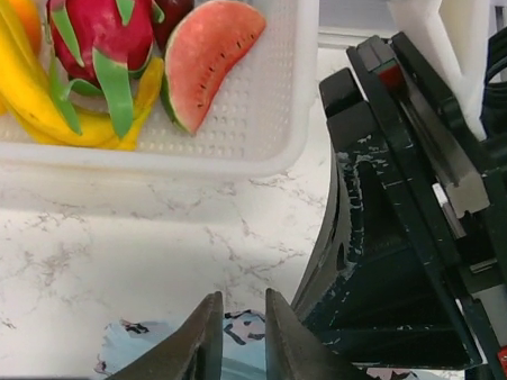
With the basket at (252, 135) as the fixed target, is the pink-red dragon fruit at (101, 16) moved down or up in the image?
Down.

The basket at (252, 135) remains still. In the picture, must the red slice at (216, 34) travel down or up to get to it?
Down.

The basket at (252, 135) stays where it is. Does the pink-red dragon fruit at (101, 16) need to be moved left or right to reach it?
Right.

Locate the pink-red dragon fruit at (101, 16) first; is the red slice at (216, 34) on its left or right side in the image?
Right.

